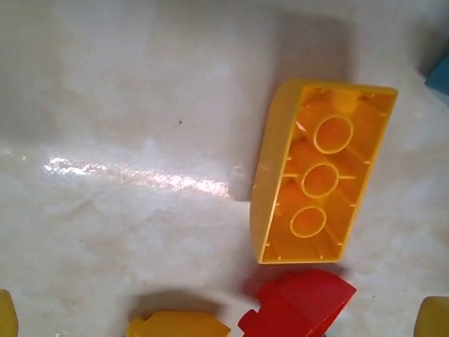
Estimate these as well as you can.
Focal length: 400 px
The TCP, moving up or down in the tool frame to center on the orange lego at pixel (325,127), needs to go 29 mm up.
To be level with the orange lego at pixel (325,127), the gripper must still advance 47 mm.
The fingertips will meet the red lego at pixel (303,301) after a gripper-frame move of 33 mm to the right, 40 mm down and 44 mm forward.
